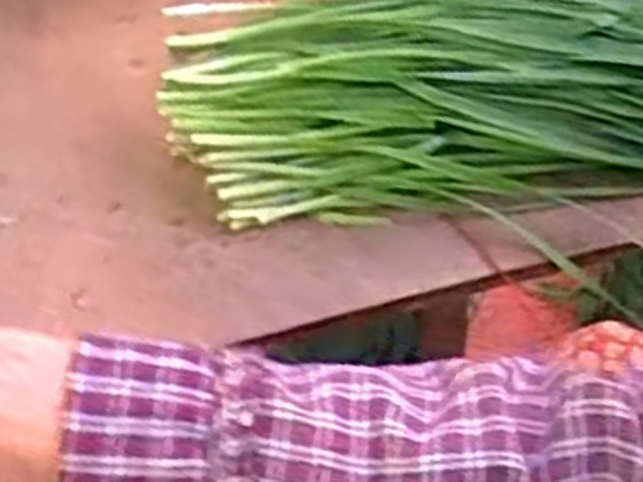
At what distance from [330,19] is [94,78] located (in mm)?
208

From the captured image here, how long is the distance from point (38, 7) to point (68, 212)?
0.727 ft

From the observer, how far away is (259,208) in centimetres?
70.9

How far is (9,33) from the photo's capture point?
0.874m

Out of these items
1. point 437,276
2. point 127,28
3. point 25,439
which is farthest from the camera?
point 127,28

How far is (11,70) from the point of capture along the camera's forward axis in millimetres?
850

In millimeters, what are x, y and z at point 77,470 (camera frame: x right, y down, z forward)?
(-68, 64, 333)

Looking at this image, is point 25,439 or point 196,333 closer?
point 25,439

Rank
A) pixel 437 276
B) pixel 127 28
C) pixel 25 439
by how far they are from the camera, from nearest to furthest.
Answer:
pixel 25 439 → pixel 437 276 → pixel 127 28

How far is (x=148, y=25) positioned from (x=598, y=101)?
34.0 centimetres

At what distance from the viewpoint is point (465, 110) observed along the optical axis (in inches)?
27.63

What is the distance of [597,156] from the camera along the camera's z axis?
0.712 meters

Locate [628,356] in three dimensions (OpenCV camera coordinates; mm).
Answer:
(150, 56, 559)

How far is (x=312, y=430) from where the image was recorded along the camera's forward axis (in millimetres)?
345

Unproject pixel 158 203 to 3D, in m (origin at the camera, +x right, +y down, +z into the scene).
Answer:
(-0.101, -0.023, 0.736)

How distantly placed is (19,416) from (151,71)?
527 millimetres

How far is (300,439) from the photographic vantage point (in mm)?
344

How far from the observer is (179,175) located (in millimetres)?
748

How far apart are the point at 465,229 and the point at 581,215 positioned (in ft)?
0.234

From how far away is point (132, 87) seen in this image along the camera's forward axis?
0.827 meters

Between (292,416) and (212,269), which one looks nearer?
(292,416)

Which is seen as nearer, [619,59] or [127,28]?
[619,59]

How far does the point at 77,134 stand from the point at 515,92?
0.291 m
